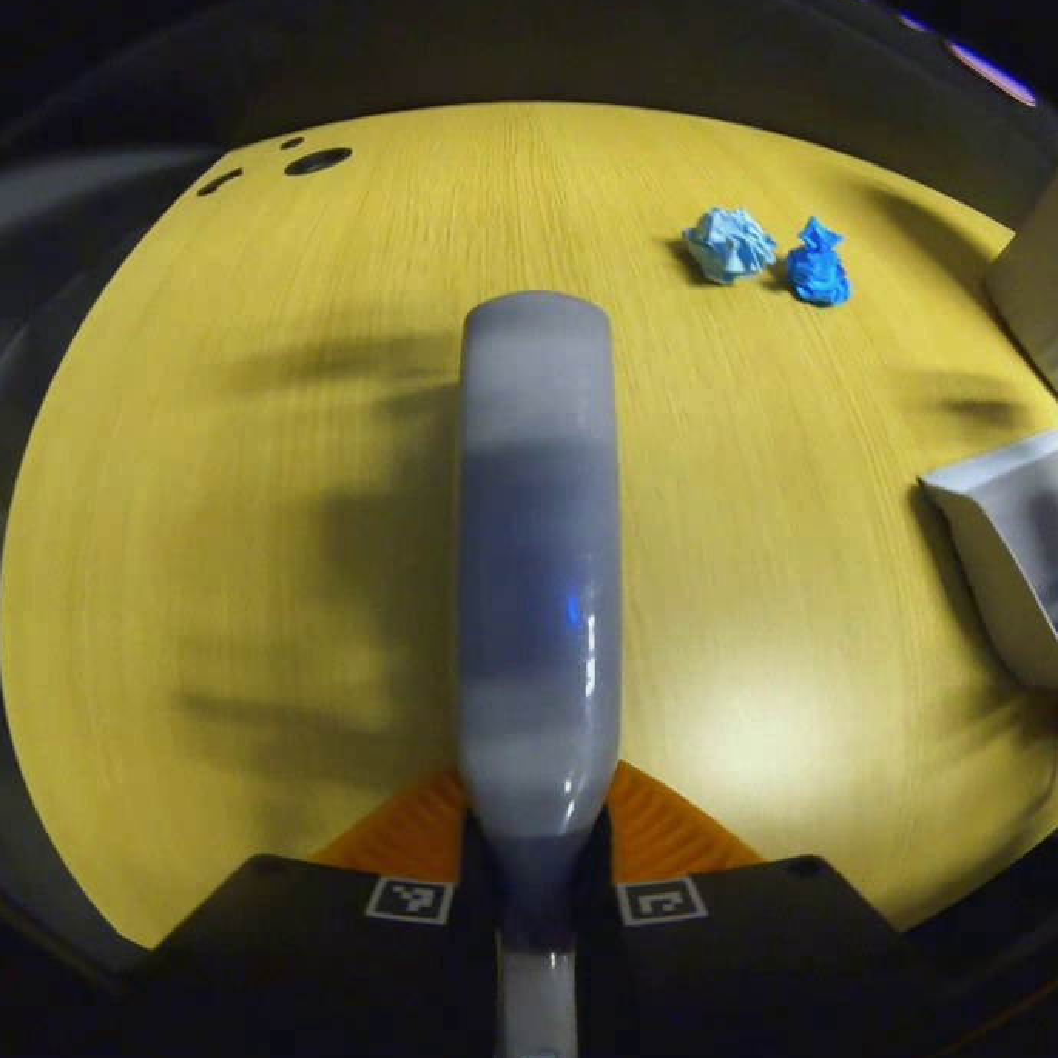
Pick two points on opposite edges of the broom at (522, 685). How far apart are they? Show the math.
Physical size: about 3.6 cm
Opposite edges: (458, 685), (620, 685)
Size in pixels = 620 - 458 = 162 px
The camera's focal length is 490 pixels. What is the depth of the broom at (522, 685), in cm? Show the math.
Distance = focal length * physical size / size in pixels = 490 * 3.6 / 162 = 10.9 cm
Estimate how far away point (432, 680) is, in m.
0.154
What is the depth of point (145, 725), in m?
0.139
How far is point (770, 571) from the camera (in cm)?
16.9
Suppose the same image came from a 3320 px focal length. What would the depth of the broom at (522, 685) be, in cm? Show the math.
Distance = focal length * physical size / size in pixels = 3320 * 3.6 / 162 = 73.8 cm
